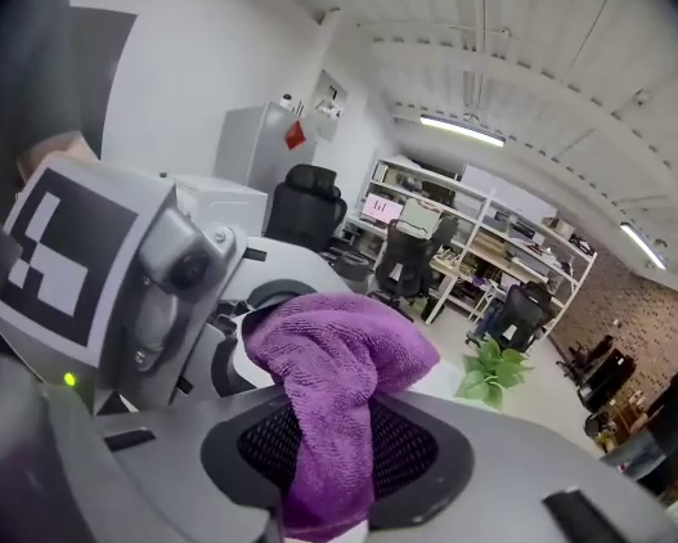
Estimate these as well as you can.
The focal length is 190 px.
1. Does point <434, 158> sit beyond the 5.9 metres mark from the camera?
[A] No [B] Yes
[A]
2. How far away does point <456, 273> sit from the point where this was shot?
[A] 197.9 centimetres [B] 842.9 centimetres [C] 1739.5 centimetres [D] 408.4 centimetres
[A]
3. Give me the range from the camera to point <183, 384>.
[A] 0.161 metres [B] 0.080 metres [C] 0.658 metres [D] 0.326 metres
[B]
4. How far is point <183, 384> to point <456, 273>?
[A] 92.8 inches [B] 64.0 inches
[A]
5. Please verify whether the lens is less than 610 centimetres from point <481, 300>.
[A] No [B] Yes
[B]
